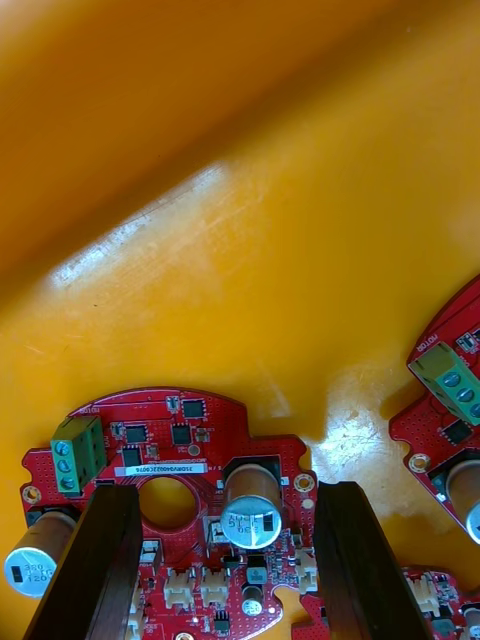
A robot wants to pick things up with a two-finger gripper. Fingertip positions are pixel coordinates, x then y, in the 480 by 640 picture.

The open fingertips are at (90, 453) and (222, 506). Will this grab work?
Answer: No

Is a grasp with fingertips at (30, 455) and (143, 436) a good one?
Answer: Yes

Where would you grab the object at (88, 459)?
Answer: [[36, 451], [136, 442]]

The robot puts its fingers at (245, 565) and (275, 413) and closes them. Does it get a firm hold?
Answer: Yes

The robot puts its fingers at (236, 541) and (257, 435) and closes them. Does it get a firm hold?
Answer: Yes

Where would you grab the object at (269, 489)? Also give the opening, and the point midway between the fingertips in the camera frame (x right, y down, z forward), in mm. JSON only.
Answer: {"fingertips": [[184, 486], [317, 496]], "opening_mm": 38, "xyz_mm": [6, 52, 112]}

